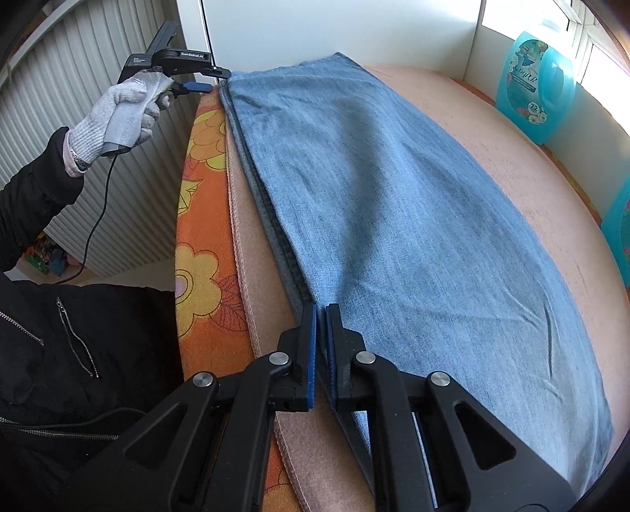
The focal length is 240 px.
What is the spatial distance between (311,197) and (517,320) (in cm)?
17.4

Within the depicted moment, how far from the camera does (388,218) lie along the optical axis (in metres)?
0.156

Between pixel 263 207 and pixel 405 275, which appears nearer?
pixel 405 275

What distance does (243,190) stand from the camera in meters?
0.187

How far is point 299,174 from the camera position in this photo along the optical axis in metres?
0.188

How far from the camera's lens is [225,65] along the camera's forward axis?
13.04 inches

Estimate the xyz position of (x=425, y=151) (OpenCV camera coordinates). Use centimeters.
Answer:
(10.5, -9.6, 20.3)

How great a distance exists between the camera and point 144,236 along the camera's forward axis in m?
0.723

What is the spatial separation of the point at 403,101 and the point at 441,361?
0.301 m

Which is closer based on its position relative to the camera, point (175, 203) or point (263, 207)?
point (263, 207)

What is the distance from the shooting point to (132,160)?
1.584 feet

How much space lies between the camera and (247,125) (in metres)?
0.231

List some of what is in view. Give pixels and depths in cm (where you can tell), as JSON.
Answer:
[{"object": "ribbed radiator", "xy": [79, 79]}, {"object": "orange flowered cover", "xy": [201, 205], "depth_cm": 18.4}, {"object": "pink blanket", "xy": [532, 189]}]

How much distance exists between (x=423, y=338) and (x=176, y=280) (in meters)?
0.160

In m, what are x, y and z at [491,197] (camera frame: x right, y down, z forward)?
(0.156, -0.048, 0.173)

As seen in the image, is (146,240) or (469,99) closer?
(469,99)

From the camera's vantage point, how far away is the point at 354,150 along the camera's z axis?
20.1 centimetres

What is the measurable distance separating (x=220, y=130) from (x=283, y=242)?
7.30 inches
